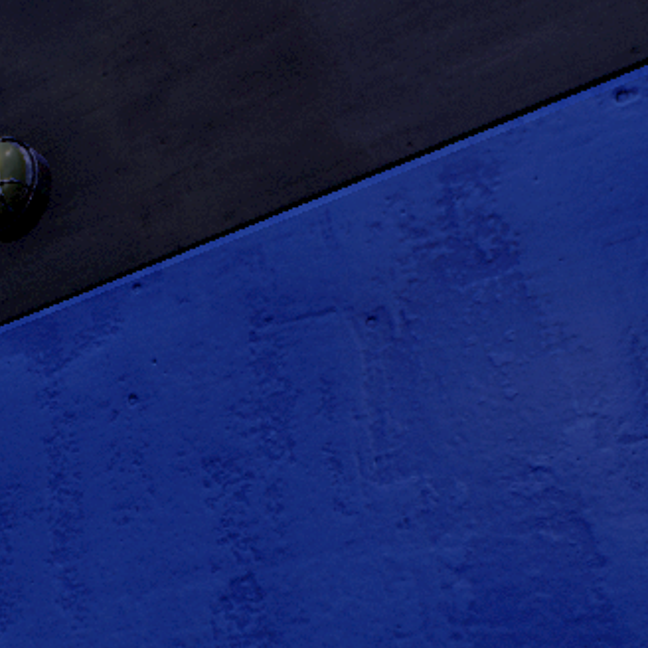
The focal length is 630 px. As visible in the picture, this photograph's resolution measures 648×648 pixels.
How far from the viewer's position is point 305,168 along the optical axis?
2624 mm

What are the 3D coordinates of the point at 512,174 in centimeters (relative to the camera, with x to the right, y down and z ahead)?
(64, -48, 232)

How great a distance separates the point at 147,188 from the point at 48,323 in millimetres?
743

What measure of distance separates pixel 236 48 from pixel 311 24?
0.34m

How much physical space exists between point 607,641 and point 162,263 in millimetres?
2156

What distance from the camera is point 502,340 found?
7.04ft

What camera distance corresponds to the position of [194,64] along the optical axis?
9.80 feet

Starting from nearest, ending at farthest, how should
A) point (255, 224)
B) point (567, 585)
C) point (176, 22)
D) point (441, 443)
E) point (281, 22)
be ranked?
point (567, 585) → point (441, 443) → point (255, 224) → point (281, 22) → point (176, 22)

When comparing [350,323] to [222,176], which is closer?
[350,323]

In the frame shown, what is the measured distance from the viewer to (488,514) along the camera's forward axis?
1.97 meters

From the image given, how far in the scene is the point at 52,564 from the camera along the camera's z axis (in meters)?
2.47

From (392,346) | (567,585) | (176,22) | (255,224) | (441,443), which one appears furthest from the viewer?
(176,22)

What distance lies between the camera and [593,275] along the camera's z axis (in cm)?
212

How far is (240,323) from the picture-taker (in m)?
2.51

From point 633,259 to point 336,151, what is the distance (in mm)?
1141

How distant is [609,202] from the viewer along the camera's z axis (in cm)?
218

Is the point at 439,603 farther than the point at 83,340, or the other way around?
the point at 83,340

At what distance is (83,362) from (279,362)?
0.93 metres

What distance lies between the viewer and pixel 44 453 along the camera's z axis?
2654 mm

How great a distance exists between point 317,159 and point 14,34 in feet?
6.41

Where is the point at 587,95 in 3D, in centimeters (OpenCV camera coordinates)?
(87, -72, 232)

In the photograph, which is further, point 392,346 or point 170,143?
point 170,143

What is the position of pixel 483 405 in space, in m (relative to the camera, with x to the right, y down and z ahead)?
(0.52, 0.28, 2.09)
